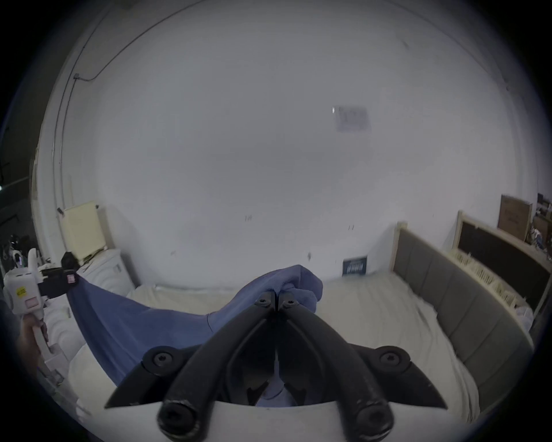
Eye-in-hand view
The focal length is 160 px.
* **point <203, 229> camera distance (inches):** 39.1
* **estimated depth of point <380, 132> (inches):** 29.9
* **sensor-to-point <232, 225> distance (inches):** 38.3
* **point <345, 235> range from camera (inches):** 37.3
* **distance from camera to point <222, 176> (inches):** 35.4
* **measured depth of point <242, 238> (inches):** 38.9
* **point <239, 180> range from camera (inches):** 35.5
